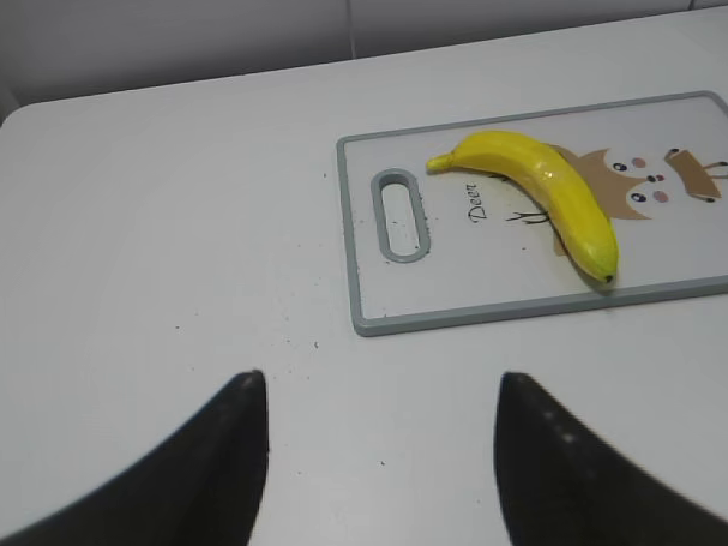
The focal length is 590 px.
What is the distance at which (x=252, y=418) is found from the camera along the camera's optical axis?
0.106 meters

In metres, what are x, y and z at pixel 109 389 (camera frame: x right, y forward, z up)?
(-0.171, 0.405, -0.078)

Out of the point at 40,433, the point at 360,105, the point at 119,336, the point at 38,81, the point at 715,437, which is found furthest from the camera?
the point at 38,81

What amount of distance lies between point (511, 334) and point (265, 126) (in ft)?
1.075

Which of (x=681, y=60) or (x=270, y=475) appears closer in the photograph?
(x=270, y=475)

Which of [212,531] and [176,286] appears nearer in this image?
[212,531]

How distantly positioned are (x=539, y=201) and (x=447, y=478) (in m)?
0.225

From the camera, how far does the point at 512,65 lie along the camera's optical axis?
2.034 ft

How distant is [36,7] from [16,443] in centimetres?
46.4

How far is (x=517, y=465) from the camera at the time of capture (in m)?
0.105

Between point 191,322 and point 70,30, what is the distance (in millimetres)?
406

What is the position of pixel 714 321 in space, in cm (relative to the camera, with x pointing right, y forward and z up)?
(23.4, 39.8, -3.2)

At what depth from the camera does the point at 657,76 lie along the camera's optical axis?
58.4cm

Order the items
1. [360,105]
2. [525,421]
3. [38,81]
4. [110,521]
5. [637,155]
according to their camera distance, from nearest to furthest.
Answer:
[110,521], [525,421], [637,155], [360,105], [38,81]

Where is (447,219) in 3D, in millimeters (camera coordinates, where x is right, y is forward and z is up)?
(68, 474, 44)

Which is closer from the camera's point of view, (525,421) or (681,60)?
(525,421)

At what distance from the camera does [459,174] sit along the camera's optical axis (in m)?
0.507

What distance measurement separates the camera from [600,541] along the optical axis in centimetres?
7.1

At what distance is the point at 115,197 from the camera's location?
0.534 m

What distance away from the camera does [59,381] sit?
41.3cm

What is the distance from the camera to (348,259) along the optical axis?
457mm

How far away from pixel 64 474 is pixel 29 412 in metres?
0.058

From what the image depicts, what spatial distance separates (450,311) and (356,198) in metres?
0.140
